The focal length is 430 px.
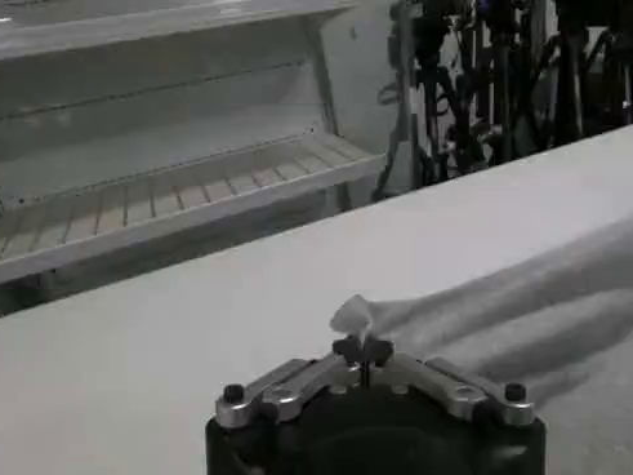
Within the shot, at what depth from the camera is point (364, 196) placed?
1.44 m

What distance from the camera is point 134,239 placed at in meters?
0.87

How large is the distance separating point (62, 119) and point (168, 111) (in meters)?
0.25

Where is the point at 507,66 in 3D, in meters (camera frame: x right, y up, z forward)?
(0.562, 0.502, 1.228)

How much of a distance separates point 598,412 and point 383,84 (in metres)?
1.21

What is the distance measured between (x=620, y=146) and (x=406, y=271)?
0.49 meters

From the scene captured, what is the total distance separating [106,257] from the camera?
118.4 cm

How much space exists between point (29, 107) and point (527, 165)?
1.10 meters

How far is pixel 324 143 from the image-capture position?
119.4 cm

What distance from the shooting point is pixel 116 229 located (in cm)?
86.4

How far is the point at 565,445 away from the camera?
23.0cm

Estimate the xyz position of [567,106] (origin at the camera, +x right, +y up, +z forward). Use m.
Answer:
(0.815, 0.423, 1.339)

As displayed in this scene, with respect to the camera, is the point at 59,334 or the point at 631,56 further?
the point at 631,56

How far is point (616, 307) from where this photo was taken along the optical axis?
0.32 m

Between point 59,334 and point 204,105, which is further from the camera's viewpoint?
point 204,105

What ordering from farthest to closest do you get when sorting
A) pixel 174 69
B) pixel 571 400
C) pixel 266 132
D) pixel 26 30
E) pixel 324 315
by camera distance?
pixel 266 132, pixel 174 69, pixel 26 30, pixel 324 315, pixel 571 400

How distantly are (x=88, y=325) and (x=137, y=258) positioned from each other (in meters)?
0.81

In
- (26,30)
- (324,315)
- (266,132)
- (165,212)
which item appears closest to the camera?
(324,315)

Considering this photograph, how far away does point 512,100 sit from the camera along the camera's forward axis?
139.8 cm

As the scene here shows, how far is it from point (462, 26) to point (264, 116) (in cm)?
57.6

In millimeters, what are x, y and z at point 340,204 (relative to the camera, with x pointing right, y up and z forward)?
(81, 106, 1383)

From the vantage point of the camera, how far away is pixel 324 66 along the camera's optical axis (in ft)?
4.13
